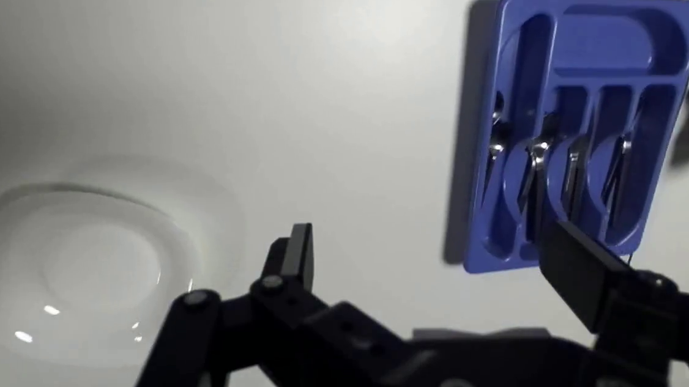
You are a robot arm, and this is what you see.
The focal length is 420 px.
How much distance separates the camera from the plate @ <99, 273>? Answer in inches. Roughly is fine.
19 in.
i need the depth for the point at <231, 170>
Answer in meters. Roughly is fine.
Its depth is about 0.48 m.
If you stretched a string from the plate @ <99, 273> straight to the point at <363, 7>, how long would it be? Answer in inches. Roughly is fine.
Roughly 17 in in a straight line.
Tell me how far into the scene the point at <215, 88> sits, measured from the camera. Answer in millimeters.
About 443 mm.
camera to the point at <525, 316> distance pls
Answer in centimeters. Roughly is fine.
Approximately 70 cm.
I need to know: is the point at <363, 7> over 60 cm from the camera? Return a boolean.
false
